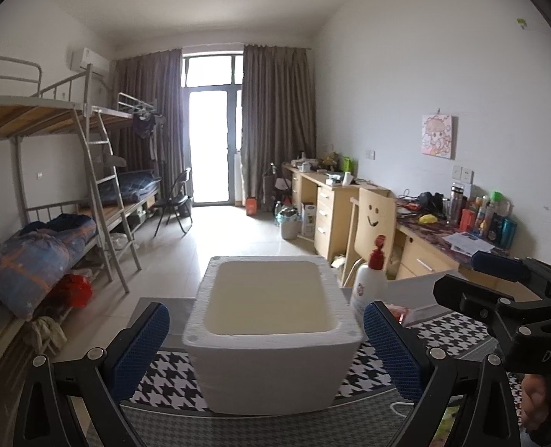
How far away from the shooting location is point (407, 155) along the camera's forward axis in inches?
64.28

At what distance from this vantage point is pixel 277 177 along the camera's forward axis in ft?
10.710

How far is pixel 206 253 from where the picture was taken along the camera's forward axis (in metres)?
2.272

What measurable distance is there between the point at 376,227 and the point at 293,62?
131.28 inches

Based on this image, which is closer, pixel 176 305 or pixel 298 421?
pixel 298 421

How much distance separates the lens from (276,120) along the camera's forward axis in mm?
3463

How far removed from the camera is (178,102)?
10.054 feet

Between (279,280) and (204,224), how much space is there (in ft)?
9.369

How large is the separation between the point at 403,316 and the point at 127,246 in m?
1.982

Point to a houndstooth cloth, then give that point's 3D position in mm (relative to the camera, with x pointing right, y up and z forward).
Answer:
(172, 381), at (-156, -243, 277)

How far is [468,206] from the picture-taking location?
1000 millimetres

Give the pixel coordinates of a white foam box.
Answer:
[270,366]

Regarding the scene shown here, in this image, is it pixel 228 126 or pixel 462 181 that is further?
pixel 228 126

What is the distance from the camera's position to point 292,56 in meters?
3.155

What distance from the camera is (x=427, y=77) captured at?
1.206m

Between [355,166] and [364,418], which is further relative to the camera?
[355,166]

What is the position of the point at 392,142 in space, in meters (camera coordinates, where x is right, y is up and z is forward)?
(1.020, 0.714, 1.802)

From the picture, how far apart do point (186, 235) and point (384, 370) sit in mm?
2684

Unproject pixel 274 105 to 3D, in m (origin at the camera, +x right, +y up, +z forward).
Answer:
(-0.006, 1.859, 3.389)
